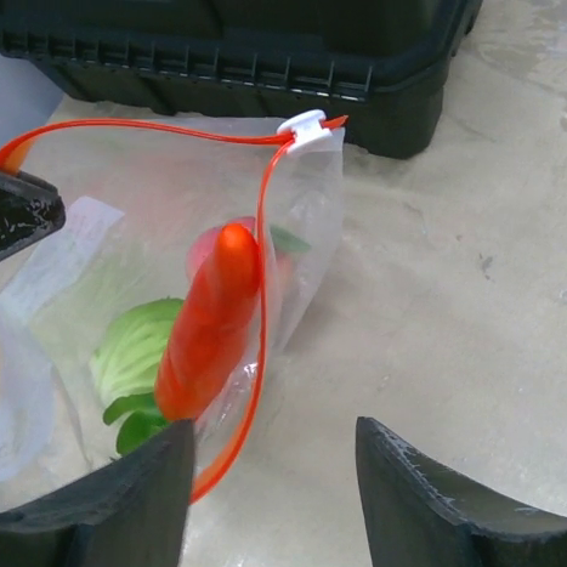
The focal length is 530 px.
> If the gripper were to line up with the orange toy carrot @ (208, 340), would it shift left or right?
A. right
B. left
B
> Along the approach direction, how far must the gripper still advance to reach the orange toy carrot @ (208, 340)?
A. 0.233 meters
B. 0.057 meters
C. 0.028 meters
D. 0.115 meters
B
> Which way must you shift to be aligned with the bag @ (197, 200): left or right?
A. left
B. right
A
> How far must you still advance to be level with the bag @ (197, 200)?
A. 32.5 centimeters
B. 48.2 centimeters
A
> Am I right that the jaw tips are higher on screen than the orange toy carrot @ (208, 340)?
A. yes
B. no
B
